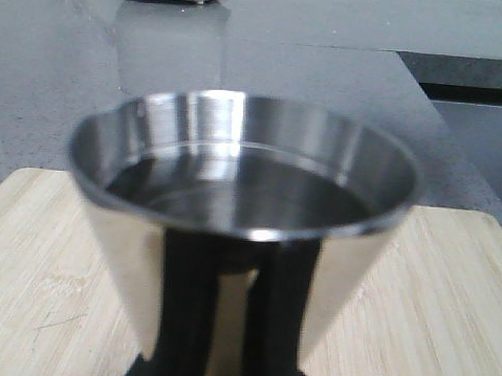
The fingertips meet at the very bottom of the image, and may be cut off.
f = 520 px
How big a vertical shift, in the gripper's own frame, aims the gripper at the jigger @ [241, 204]? Answer in a sentence.
On the wrist cam picture, the jigger @ [241, 204] is away from where the fingers aim, vertically, by 4.3 cm up.

Where is the jigger @ [241, 204] left-right relative to the gripper fingers, and how far? Answer in a sentence.
For the fingers to line up with the jigger @ [241, 204], the hand should shift 0.5 cm right.

